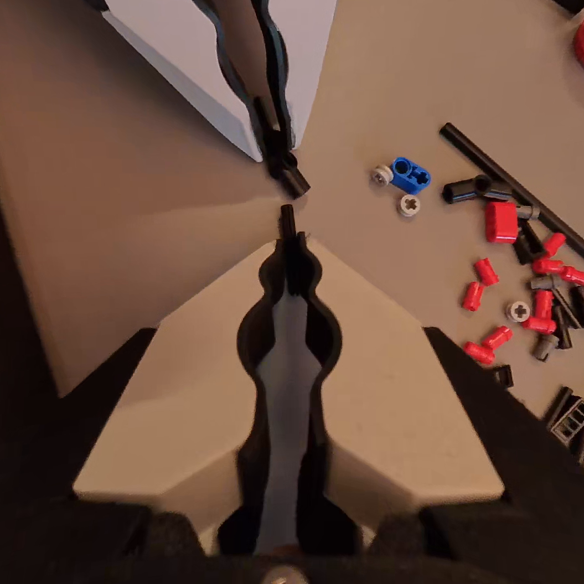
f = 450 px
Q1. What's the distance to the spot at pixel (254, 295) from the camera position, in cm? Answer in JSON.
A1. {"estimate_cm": 10.4}

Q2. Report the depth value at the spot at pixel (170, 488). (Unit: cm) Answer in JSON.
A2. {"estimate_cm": 6.4}

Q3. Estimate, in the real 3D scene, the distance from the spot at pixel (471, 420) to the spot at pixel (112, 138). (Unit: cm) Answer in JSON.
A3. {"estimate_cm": 14.1}

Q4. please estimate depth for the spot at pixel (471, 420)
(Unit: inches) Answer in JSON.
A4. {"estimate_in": 3.0}

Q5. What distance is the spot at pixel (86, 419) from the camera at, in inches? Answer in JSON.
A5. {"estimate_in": 2.9}

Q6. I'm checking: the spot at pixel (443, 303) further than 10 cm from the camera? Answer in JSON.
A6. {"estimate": true}

